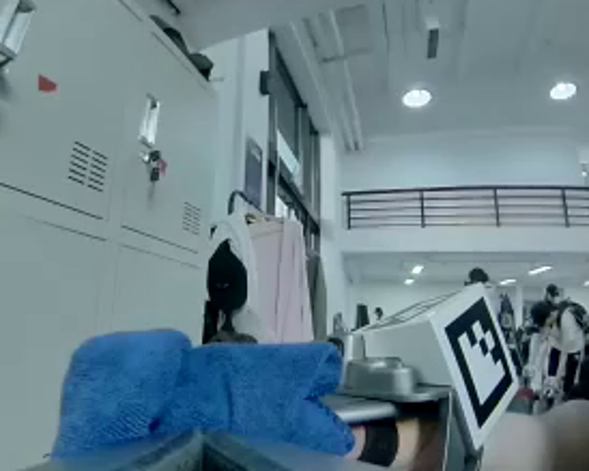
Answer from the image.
For this image, is the cloth at pixel (198, 390) less than 12 cm away from the camera? Return a boolean. -> True
Where along the depth axis is the spot at (409, 325), counting from the camera? Report lengths in centimeters. Roughly is fine. Digits only. -> 15
What's the depth of the spot at (93, 201) in this frame? Report lengths in centimeters. Roughly is fine. Digits only. -> 42
What's the distance from my viewpoint to the spot at (250, 291)? Report lengths in centimeters. Roughly is fine. Digits only. -> 125
What's farther from the viewpoint: the spot at (248, 39) or the spot at (16, 282)? -> spot at (248, 39)
dist the spot at (16, 282) to the cloth at pixel (198, 390)? Report lengths in centimeters. Roughly is fine. Digits only. -> 35
What's the spatial distance between the spot at (409, 325) and the spot at (250, 291)? Report lengths in centimeters. Roughly is fine. Digits only. -> 114
